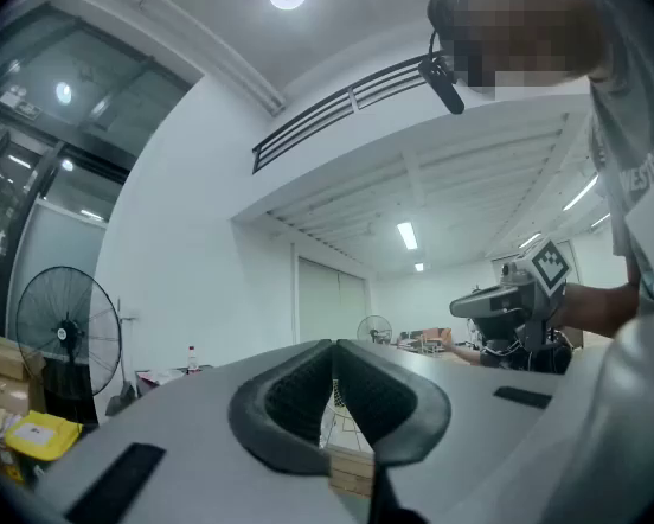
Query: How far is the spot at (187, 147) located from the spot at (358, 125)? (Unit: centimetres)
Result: They're about 183.6 centimetres apart.
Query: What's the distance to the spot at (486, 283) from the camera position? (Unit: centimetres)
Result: Depth: 422.2 centimetres.
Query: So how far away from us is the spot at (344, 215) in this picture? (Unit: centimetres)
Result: 244.7 centimetres or so.
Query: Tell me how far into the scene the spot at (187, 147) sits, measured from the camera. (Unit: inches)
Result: 58.7 inches.
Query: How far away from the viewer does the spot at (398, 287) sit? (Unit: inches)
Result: Estimated at 215.8 inches.
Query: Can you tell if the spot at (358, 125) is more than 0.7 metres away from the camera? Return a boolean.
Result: True
